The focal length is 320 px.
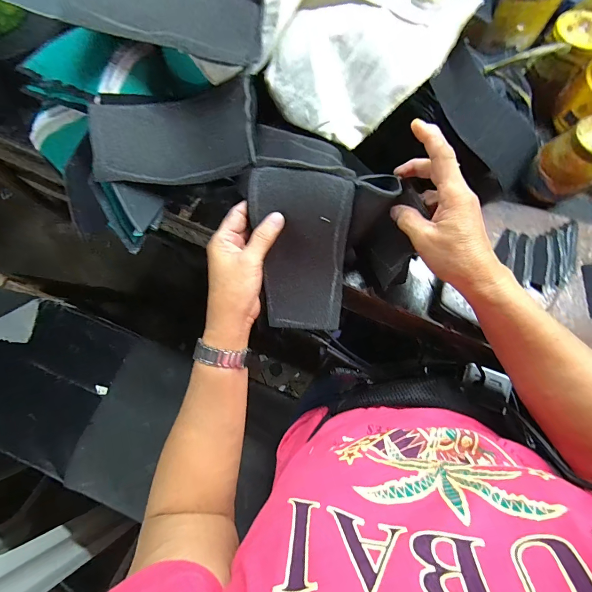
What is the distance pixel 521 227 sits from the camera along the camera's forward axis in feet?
1.311

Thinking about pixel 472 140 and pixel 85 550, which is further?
pixel 85 550

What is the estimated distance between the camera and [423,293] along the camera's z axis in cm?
39.5

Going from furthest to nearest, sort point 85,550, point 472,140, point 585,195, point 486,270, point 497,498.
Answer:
point 85,550 > point 585,195 > point 472,140 > point 486,270 > point 497,498

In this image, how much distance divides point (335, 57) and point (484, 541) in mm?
411

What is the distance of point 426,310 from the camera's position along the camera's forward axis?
38.8 cm

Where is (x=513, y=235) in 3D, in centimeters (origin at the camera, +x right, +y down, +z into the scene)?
(26.7, -7.5, 39.5)

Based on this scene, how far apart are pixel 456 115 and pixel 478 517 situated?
1.261ft

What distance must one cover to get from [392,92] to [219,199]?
9.45 inches

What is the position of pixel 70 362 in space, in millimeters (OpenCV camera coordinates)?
(-416, 123, 590)

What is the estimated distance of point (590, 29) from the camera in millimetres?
380

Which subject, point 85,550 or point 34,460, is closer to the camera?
point 34,460

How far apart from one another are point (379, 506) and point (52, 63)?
0.547 m

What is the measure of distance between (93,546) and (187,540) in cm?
68.6

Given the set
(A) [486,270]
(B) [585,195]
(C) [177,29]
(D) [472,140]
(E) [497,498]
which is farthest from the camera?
(B) [585,195]

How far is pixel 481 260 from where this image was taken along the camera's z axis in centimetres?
27.9

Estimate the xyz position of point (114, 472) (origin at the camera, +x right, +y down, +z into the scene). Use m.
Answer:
(-0.297, 0.290, 0.526)

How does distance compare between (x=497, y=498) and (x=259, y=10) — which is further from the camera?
(x=259, y=10)

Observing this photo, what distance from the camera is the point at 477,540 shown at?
0.586ft

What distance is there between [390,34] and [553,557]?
1.344 ft

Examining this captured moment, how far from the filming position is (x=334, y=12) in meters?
0.316

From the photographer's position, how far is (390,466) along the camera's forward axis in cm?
23.0

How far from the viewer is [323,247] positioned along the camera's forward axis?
0.345 m
